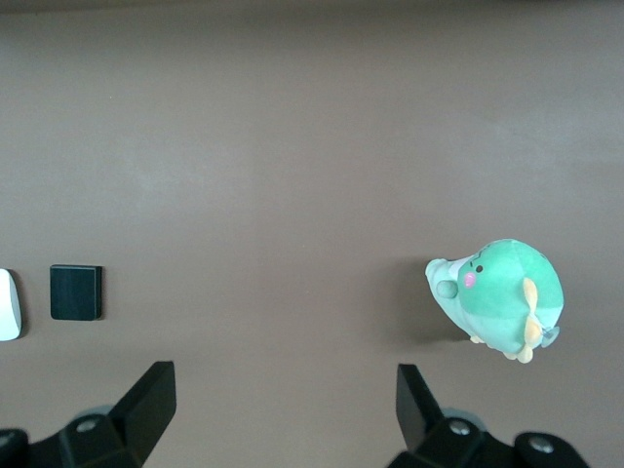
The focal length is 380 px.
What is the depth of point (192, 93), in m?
0.56
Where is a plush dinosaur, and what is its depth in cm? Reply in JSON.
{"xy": [497, 298], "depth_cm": 39.1}
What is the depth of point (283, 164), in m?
0.56
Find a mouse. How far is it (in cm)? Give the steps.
Position in the image: (9, 304)
Opposite edges: (11, 274), (11, 339)
Size in the image = 339 - 274 = 65 px
True size ~ 10.2 cm
Depth = focal length * true size / size in the image = 380 * 10.2 / 65 = 59.6 cm
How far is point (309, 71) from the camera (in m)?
0.56
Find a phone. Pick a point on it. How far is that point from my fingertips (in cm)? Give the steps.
Where the fingertips would meet: at (289, 372), depth ~ 16.4 cm
Phone: at (76, 292), depth ~ 57.2 cm
Forward = object depth - fingertip depth = 57.2 - 16.4 = 40.8 cm
Right of the fingertips ~ -35.3 cm
Down from the fingertips ~ 2.8 cm
Distance = sqrt(forward**2 + right**2 + down**2) = sqrt(40.8**2 + (-35.3)**2 + 2.8**2) = 54.0 cm
